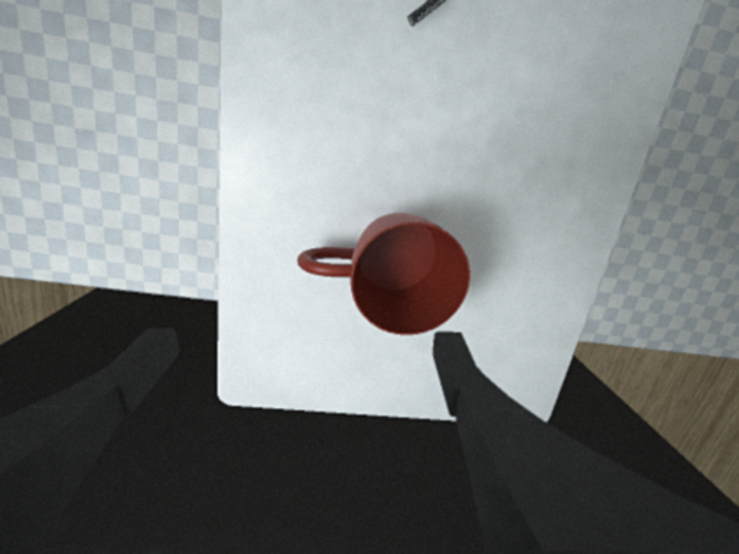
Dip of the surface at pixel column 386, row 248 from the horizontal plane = 0°
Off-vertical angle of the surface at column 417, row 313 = 4°
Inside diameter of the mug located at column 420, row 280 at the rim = 79 millimeters
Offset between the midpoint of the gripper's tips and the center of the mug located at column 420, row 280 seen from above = 65 millimeters
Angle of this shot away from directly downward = 20°
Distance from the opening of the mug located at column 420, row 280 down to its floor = 68 millimeters
